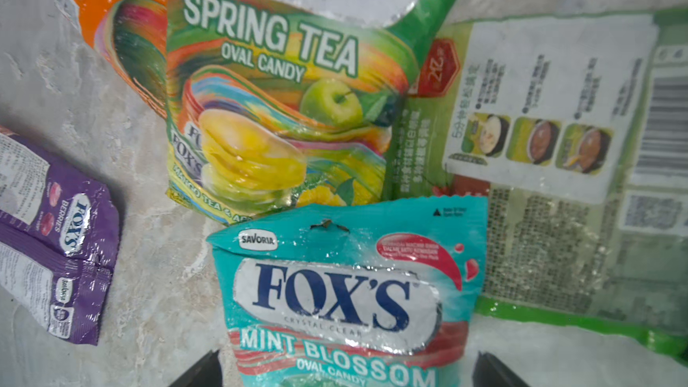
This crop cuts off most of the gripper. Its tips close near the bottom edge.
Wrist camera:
Input: remaining gripper advance to the purple pouch at (60, 286)? Measure in m.
Output: The along-axis distance from the fingertips to the purple pouch at (60, 286) works out to 0.098 m.
Input: Should you shift left or right to be lined up with the purple pouch at (60, 286)?
Output: Relative to the gripper, the purple pouch at (60, 286) is on the left.
